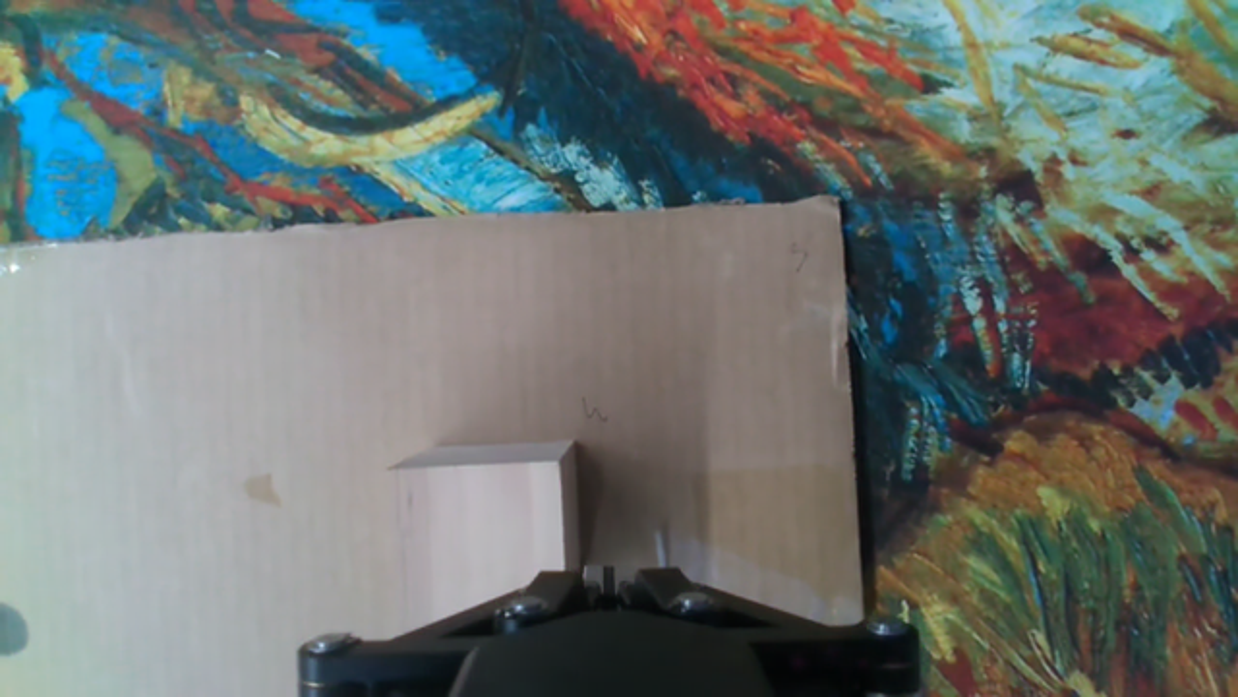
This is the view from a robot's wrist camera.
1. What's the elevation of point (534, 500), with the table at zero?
64 millimetres
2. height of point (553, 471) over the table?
64 millimetres
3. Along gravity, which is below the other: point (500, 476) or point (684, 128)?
point (684, 128)
